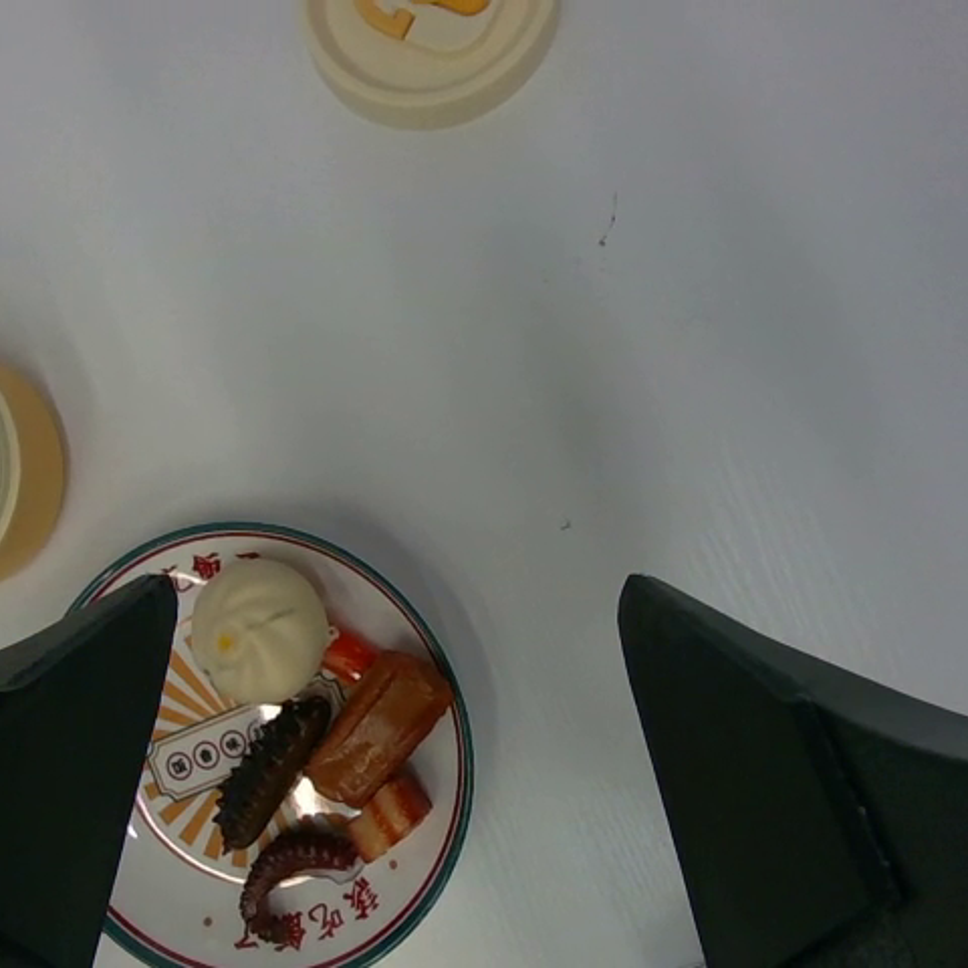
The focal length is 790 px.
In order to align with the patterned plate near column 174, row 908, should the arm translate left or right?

Easy: left.

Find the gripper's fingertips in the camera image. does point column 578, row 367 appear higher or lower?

Point column 578, row 367 is higher in the camera image.

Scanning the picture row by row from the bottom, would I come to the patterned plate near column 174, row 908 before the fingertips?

Yes.

